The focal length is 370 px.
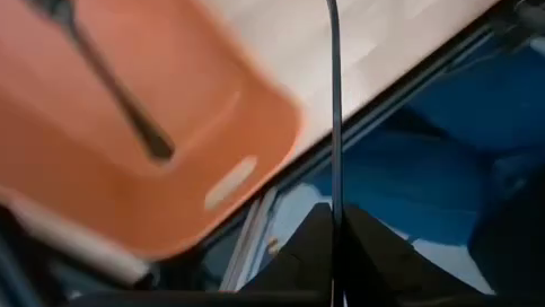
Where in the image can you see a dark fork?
(336, 82)

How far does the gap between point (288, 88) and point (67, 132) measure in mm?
170

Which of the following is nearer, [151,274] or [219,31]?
[219,31]

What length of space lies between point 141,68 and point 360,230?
0.225 meters

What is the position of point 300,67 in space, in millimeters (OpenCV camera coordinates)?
(24, -73, 307)

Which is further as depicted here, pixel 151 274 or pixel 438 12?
pixel 151 274

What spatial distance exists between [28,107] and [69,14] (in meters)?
0.068

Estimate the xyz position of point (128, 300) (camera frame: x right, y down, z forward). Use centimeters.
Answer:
(-1.4, 1.4, 3.6)

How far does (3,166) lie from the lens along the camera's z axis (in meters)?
0.210

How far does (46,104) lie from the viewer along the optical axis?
0.828 ft

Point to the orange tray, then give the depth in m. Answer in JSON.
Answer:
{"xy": [104, 161], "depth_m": 0.285}

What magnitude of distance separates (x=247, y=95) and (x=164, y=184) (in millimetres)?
97

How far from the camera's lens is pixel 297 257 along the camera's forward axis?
7.0cm

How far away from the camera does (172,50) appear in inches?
10.34

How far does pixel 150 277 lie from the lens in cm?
36.3

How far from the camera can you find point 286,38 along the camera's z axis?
0.289 meters

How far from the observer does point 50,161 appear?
24.7cm

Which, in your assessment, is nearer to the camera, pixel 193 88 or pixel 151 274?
pixel 193 88

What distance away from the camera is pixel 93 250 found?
1.081 feet
